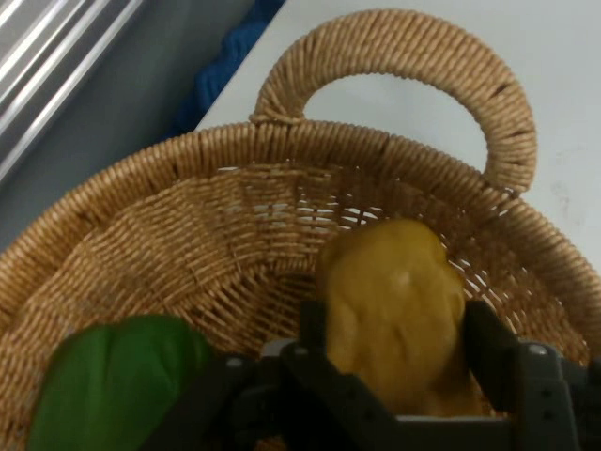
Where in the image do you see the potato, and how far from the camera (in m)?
[394, 311], 0.163 m

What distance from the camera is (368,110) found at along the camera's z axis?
0.325 m

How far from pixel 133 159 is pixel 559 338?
0.184m

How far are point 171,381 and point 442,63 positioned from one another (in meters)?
0.147

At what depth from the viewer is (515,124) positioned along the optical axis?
201 millimetres

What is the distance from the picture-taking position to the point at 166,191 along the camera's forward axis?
0.817ft

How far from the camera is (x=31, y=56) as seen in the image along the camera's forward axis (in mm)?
344

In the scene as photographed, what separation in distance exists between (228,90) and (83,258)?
14.6 centimetres

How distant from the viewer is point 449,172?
230mm

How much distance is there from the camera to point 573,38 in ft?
1.108

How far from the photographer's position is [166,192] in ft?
0.818

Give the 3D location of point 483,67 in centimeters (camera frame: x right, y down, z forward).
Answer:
(6.1, -5.3, 19.2)

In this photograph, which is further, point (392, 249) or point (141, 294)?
point (141, 294)

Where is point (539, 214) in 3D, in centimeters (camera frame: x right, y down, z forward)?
(9.2, -0.4, 22.0)

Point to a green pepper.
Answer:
(112, 381)

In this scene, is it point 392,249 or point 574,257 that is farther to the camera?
point 574,257

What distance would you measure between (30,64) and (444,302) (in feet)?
0.967

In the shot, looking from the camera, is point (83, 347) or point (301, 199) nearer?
point (83, 347)

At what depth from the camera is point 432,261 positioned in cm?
17.2
